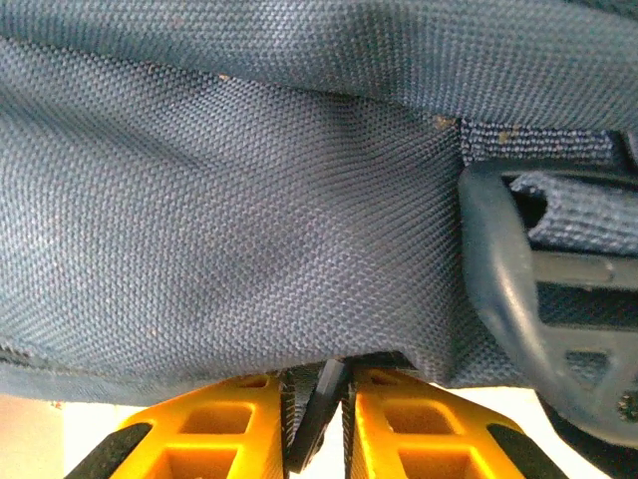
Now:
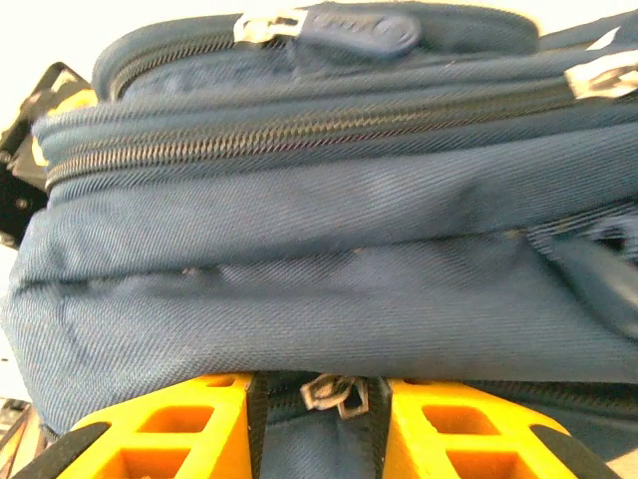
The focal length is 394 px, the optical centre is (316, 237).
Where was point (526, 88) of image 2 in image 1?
out of view
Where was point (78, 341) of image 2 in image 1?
moved
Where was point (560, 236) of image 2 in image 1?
moved
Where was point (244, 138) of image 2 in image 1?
out of view
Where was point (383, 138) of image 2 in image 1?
out of view
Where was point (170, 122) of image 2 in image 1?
out of view
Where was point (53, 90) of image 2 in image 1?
out of view
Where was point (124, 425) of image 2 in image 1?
on the gripper
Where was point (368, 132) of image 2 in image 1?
out of view
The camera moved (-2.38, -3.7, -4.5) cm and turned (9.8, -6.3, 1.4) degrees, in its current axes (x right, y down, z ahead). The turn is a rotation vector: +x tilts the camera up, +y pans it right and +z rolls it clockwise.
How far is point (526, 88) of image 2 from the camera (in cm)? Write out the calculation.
Match in image 1: out of view, so can't triangulate
Depth ≈ 8.4 cm
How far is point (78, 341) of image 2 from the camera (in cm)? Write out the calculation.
Match in image 1: it moved, so can't triangulate
Depth ≈ 7.8 cm
